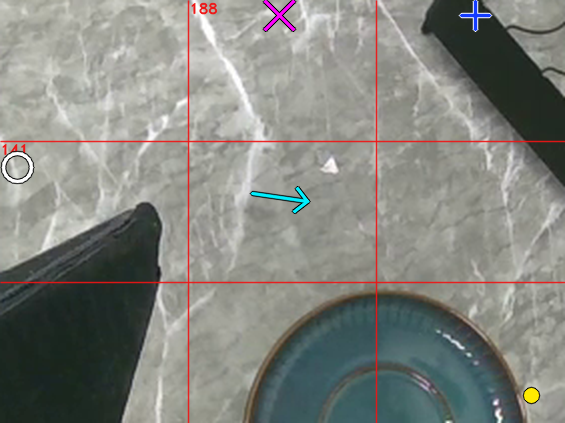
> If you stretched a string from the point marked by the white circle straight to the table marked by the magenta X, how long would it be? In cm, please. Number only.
16.8
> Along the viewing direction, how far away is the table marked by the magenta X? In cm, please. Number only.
46.8
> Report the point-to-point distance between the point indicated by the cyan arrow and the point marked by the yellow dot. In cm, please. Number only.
15.8
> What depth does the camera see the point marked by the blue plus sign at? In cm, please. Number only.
41.4
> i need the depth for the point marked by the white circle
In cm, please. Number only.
41.1
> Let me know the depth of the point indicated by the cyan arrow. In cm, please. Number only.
42.9
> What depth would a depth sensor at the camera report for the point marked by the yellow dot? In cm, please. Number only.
41.1
